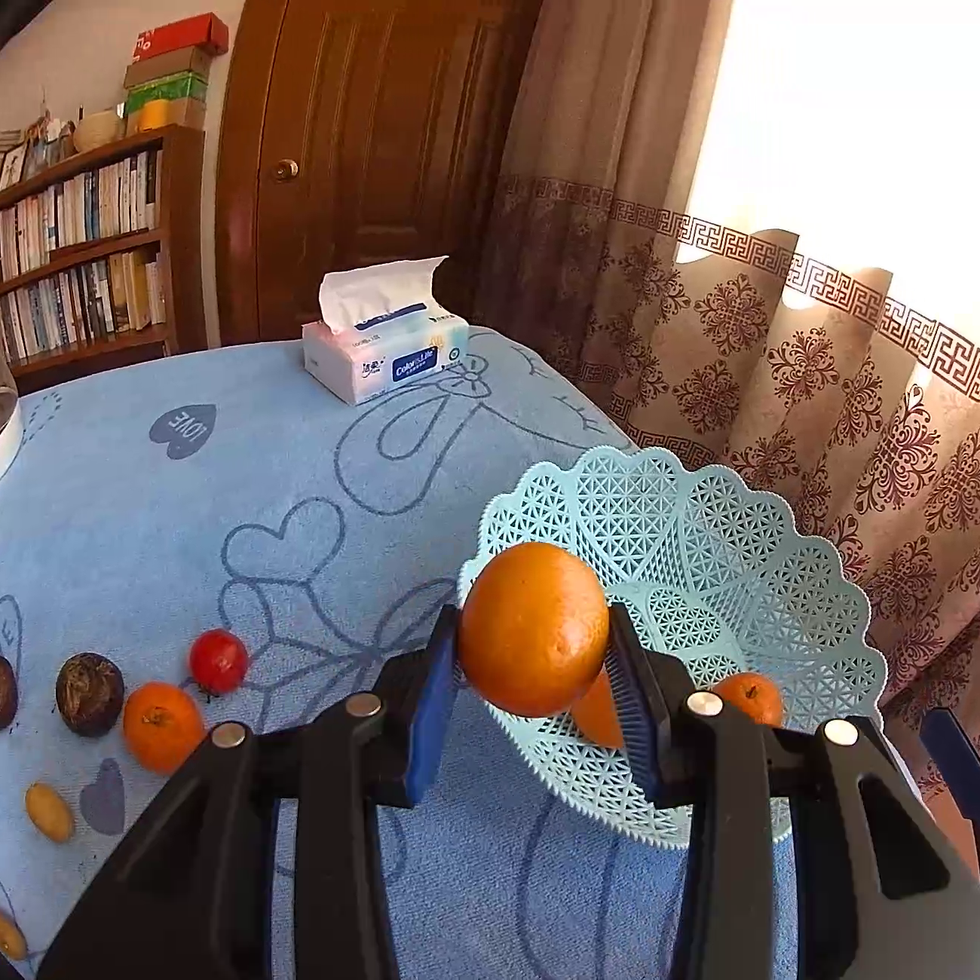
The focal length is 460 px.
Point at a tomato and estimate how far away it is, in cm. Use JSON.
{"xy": [218, 660], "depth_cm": 15.6}
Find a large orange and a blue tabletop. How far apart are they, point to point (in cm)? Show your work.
Large orange: pixel (534, 631), depth ≈ 9.8 cm
Blue tabletop: pixel (162, 512), depth ≈ 22.3 cm
Offset in the image plane ≈ 23.5 cm
Depth offset = 22.3 - 9.8 = 12.5 cm
Straight-line distance = √(offset in the image plane² + depth offset²) = √(23.5² + 12.5²) = 26.6 cm
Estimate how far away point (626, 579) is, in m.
0.262
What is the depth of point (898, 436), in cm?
35.3
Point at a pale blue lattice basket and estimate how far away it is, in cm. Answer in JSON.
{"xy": [727, 542], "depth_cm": 26.6}
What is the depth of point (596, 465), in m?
0.258
